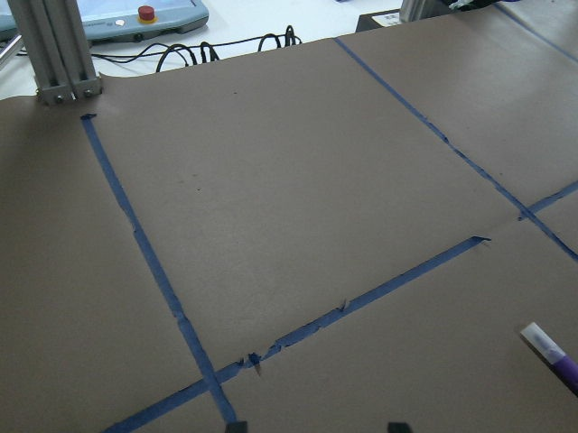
**Question:** How much extra depth does the point at x=202, y=131 have over the point at x=200, y=242?
**Answer:** 3.8 inches.

**Question:** Not the pixel distance, the real one: how far is the point at x=437, y=85 from the point at x=156, y=18?
**Answer:** 20.5 inches.

**Question:** Camera-wise, the point at x=437, y=85 or the point at x=299, y=281, which is closer?
**Answer:** The point at x=299, y=281.

**Question:** what is distance of the point at x=206, y=252 to the camera
**Answer:** 15.6 inches.

